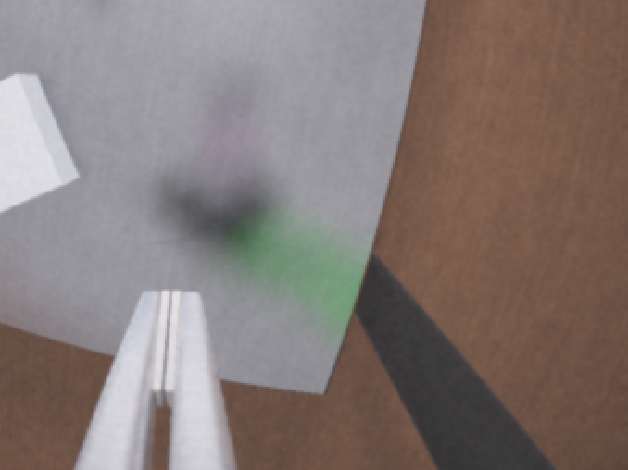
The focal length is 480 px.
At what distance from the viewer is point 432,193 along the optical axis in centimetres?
107.1

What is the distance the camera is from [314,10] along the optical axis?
7.37 inches

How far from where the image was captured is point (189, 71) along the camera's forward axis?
0.186 m

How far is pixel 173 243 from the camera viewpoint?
0.206 metres

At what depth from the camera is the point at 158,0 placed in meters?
0.175

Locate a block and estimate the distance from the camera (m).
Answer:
(10,145), 0.161 m

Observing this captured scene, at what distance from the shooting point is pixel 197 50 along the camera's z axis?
18.4 cm

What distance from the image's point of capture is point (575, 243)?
1189 mm
